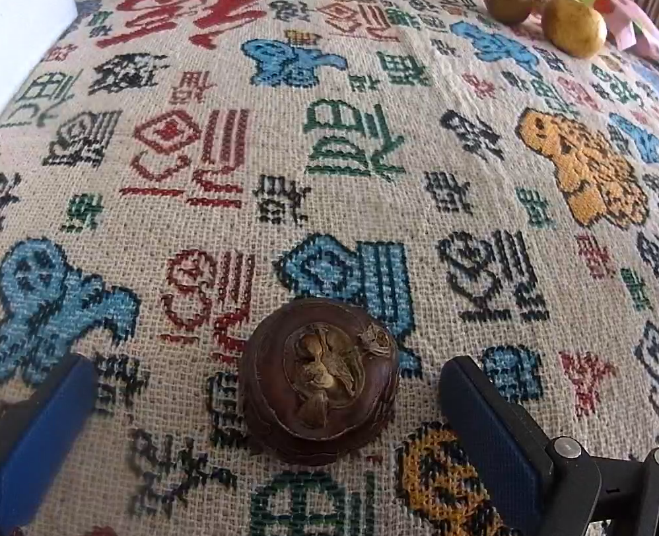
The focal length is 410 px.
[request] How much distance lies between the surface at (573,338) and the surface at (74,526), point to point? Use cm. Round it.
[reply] 17 centimeters
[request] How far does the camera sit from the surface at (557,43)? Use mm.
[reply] I'd estimate 291 millimeters.
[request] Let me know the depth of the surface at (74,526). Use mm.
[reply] Roughly 78 millimeters.
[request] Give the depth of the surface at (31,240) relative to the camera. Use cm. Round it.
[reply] Approximately 12 centimeters.
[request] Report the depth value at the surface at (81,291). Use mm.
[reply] Maybe 117 millimeters.
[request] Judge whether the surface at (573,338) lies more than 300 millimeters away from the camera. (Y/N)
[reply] N
